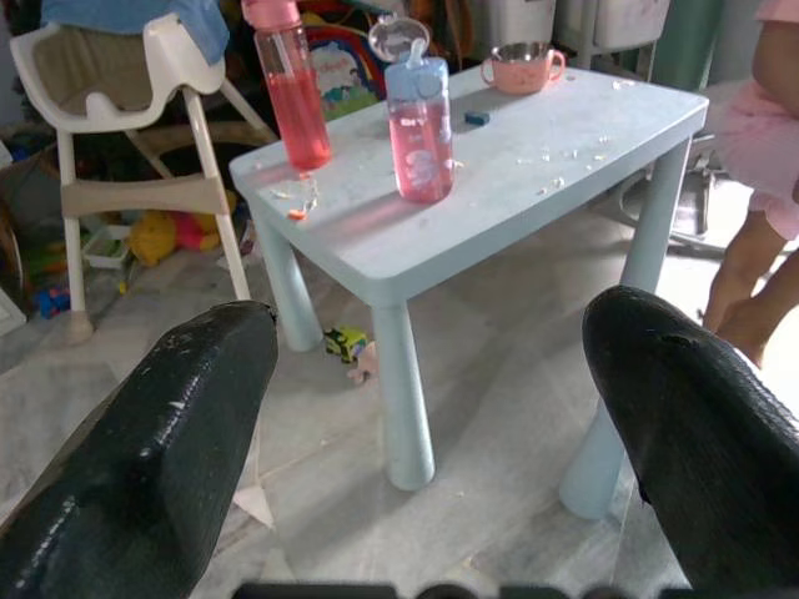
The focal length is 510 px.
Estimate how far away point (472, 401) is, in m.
1.002
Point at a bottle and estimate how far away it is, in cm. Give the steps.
Position in the image: (281, 43)
Edge pixels: (267, 88), (315, 73)
Size in the image = sqrt((315 - 267)**2 + (88 - 73)**2) = 50 px
Physical size ~ 7.6 cm
Depth = focal length * physical size / size in the image = 510 * 7.6 / 50 = 77.5 cm
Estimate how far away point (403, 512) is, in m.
0.855
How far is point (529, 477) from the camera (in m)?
0.872
